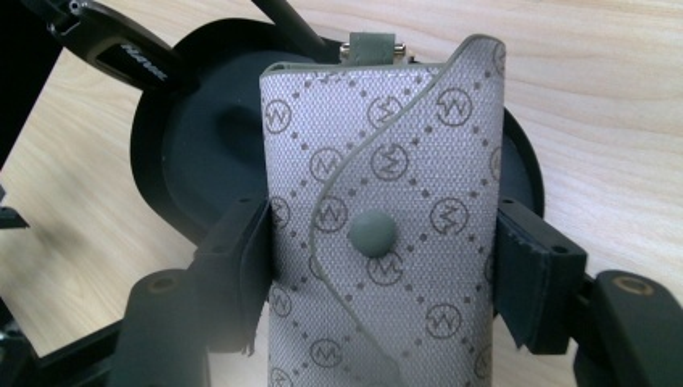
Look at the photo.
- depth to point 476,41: 73 mm
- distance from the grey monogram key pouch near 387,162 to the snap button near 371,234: 16 mm
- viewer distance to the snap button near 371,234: 78 mm
